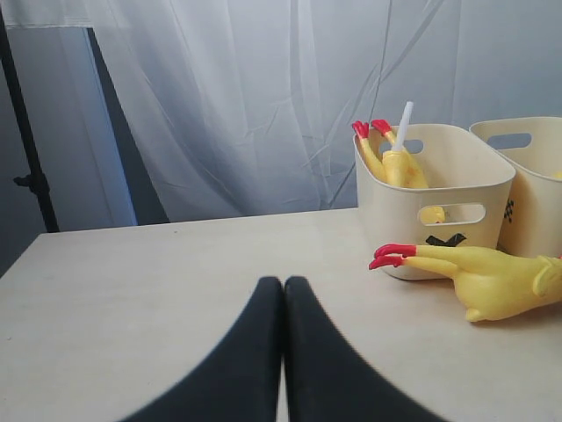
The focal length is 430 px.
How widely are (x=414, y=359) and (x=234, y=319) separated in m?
0.217

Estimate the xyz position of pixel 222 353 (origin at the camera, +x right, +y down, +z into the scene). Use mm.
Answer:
(-10, 29, 78)

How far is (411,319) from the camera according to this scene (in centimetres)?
52.5

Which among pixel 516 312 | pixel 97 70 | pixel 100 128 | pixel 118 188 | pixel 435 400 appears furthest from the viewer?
pixel 118 188

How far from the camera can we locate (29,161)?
82.3 cm

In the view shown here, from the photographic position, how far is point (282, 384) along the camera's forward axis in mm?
386

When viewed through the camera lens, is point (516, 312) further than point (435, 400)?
Yes

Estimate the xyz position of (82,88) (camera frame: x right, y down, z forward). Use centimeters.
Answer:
(-44.5, -23.2, 98.6)

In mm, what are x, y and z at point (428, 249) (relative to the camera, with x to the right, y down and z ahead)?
(169, 66, 494)

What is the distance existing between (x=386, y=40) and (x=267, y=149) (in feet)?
1.028

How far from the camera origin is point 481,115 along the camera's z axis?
0.860 meters

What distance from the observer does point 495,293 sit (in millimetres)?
475

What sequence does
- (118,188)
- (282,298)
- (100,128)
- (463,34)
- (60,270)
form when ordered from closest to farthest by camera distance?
(282,298), (60,270), (463,34), (100,128), (118,188)

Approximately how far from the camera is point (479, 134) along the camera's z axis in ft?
2.345

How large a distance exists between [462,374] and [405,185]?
0.273 m

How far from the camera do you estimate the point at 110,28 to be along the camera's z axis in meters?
0.838

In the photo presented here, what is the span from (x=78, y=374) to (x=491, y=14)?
84.3cm

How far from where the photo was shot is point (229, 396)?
64 millimetres

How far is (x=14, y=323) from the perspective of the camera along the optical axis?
0.570m

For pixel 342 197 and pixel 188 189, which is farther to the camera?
pixel 188 189

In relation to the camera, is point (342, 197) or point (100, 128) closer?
point (342, 197)

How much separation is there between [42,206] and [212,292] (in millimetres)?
465

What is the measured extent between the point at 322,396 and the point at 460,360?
0.466 metres
